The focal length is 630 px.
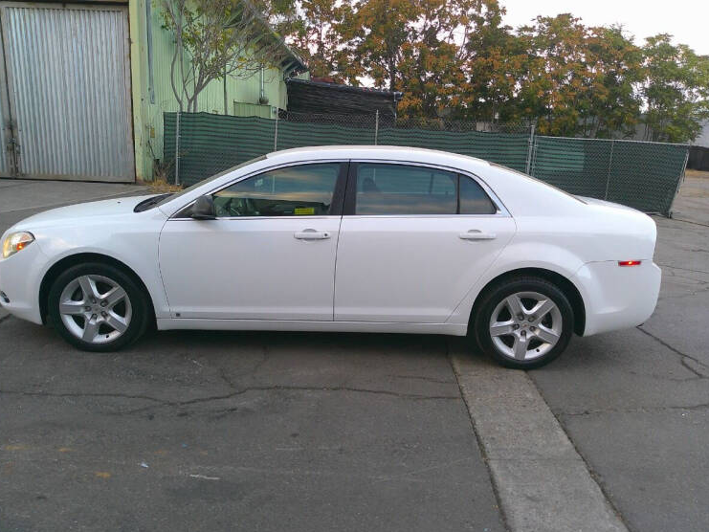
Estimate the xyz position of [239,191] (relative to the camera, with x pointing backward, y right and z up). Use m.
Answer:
(-4.75, -0.86, 0.56)

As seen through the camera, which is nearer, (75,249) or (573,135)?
(75,249)

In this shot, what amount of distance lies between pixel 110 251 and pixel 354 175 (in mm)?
1875

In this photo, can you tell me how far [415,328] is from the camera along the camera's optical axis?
15.7 ft

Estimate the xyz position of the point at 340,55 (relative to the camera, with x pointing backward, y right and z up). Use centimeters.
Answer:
(-3658, -83, 1212)

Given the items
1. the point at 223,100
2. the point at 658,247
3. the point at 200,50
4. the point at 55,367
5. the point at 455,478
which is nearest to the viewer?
the point at 455,478

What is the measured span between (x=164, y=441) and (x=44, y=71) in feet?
41.6

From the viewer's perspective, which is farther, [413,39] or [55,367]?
[413,39]

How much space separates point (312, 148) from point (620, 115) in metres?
36.4

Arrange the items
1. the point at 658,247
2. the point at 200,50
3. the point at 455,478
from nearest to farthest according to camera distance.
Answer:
the point at 455,478 → the point at 658,247 → the point at 200,50

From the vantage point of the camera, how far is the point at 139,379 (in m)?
4.34

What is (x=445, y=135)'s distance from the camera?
1462cm

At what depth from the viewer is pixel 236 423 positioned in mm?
3782

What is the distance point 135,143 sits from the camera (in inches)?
548

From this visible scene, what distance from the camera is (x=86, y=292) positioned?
15.3 feet

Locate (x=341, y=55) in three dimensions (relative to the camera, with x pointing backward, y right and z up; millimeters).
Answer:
(-36518, -776, 12099)

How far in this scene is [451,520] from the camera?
2918mm

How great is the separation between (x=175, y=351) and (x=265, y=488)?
6.74ft

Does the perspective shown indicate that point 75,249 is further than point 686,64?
No

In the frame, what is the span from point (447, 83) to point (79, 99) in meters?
24.1

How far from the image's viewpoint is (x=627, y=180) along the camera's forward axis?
14.8 m

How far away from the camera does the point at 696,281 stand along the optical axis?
8.18 metres

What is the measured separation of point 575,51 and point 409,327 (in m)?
34.1
